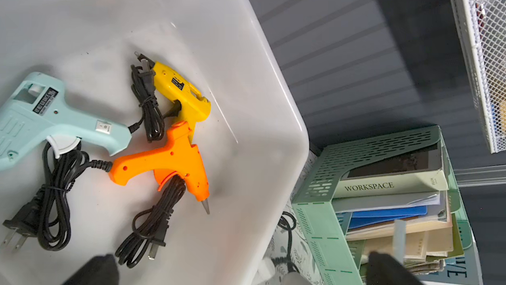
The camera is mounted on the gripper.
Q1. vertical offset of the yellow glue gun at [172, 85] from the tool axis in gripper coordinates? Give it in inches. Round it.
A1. The up/down offset of the yellow glue gun at [172, 85] from the tool axis, in the gripper frame, is 2 inches down.

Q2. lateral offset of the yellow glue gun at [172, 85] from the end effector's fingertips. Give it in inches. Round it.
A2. Just about 4 inches to the left.

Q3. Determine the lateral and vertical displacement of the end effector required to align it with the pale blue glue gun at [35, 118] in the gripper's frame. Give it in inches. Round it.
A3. It's 7 inches to the left and 1 inch down in the gripper's frame.

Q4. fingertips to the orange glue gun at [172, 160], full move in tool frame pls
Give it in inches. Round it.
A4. Using the gripper's own axes, the move from the fingertips to the orange glue gun at [172, 160] is 3 inches to the left, 4 inches down and 8 inches forward.

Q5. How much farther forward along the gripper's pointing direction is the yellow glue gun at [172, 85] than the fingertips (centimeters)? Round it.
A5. Close to 29 centimeters.

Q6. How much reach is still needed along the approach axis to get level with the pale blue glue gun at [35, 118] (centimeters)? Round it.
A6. Roughly 16 centimeters ahead of the tips.

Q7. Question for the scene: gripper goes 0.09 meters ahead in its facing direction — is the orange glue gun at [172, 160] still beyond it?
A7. yes

